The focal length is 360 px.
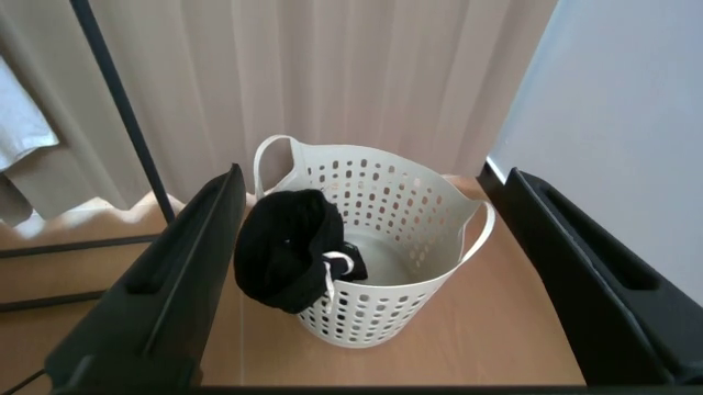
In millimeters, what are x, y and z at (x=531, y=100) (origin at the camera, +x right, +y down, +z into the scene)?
(509, -272, 1009)

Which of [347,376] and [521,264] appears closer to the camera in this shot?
[347,376]

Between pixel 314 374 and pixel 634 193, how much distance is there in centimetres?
77.9

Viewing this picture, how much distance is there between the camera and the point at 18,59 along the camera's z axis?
0.697m

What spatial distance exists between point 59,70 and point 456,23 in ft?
2.928

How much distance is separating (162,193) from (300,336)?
448mm

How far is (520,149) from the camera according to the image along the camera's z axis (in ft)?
3.526

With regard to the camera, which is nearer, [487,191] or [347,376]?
[347,376]

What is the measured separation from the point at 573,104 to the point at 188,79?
37.29 inches

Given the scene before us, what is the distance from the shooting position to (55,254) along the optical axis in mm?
951

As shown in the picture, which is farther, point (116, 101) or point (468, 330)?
point (468, 330)

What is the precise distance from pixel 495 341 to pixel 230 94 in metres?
0.893

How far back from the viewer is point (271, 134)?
3.277ft

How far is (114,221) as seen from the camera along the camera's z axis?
1048mm

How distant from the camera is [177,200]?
1088 millimetres

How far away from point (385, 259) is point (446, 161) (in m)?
0.437

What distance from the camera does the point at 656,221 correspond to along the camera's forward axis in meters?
0.699

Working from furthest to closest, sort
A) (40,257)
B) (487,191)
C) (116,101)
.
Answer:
(487,191) > (40,257) > (116,101)

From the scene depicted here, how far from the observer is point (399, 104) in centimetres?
101.5

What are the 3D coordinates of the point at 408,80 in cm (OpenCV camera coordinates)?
(15.4, -31.1, 95.9)

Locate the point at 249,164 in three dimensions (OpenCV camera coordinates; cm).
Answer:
(-29.0, -9.5, 103.7)

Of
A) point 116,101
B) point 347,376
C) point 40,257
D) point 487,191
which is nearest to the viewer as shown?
point 116,101

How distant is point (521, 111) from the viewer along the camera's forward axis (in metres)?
1.054
